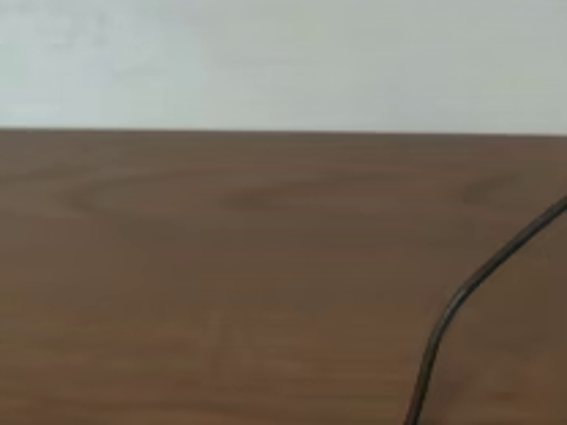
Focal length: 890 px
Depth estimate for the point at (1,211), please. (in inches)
21.9 in

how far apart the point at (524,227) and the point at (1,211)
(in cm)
31.2 cm

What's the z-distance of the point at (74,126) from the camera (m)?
0.663 m

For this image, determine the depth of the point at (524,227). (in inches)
18.8 in

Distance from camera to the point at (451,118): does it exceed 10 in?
yes

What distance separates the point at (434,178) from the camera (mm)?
548 mm

